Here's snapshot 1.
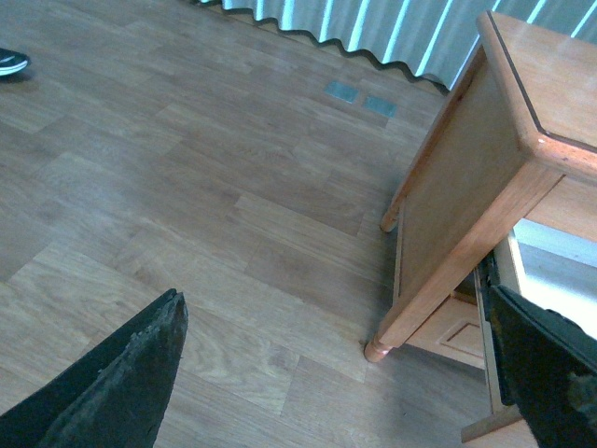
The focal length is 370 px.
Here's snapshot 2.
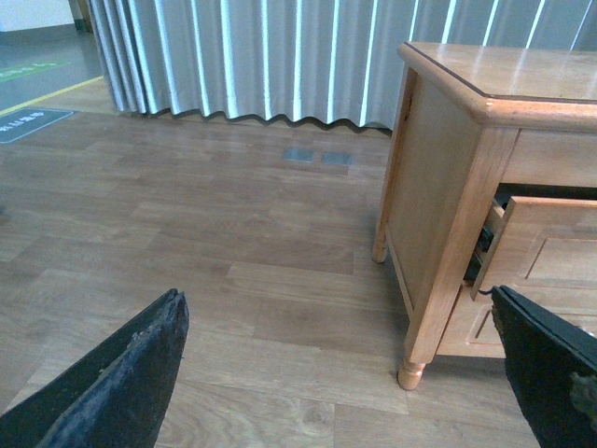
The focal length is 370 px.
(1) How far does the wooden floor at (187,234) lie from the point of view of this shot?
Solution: Roughly 105.0 centimetres.
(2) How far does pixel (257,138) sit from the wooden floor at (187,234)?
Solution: Roughly 79.4 centimetres.
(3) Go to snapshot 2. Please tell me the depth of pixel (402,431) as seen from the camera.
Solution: Roughly 59.9 centimetres.
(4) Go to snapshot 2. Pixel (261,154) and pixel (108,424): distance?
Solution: Roughly 152.8 centimetres.
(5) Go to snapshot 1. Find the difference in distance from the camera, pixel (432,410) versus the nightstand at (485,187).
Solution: Roughly 25.5 centimetres.
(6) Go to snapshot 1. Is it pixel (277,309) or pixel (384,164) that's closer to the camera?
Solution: Pixel (277,309).
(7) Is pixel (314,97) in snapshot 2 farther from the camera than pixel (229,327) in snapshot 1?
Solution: Yes.
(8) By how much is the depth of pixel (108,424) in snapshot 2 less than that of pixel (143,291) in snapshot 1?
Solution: 63.5 centimetres.
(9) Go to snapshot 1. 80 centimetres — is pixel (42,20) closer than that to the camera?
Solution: No.
